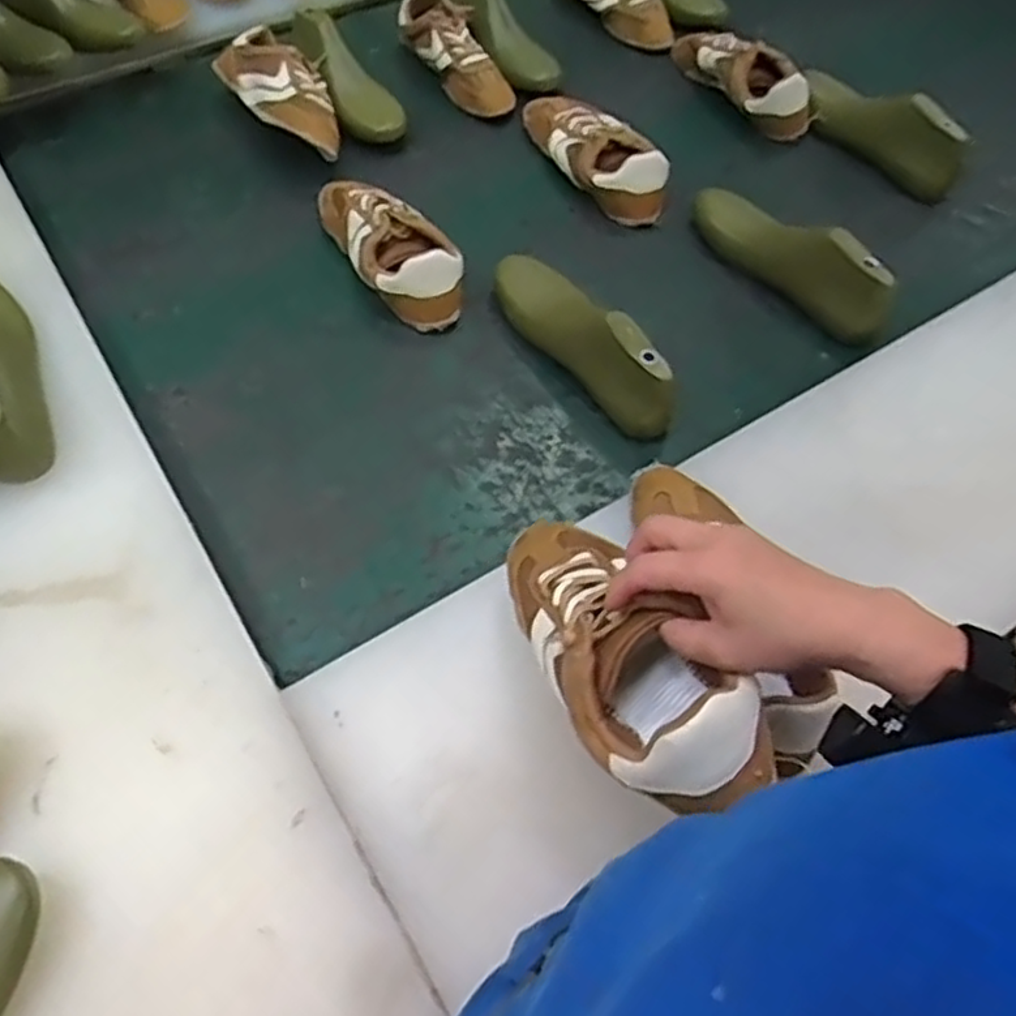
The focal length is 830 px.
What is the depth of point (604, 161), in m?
0.960
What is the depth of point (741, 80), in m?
1.068
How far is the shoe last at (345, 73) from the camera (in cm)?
104.0
